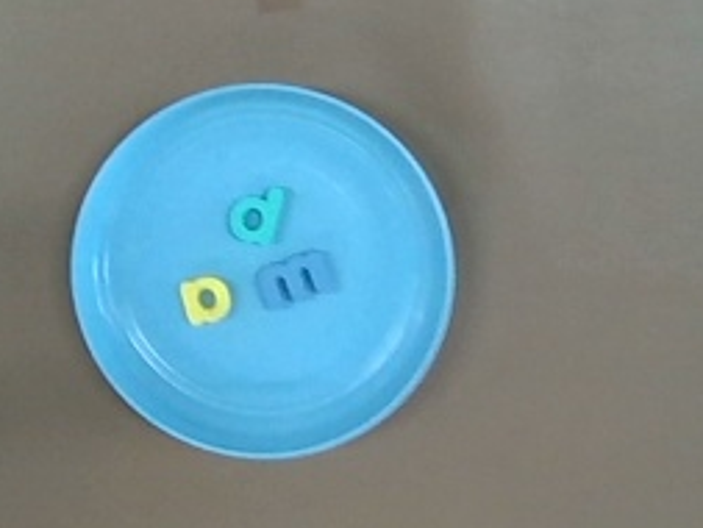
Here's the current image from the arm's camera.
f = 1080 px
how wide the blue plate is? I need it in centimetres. Around 19.9 cm
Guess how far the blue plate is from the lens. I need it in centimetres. Around 57.5 cm
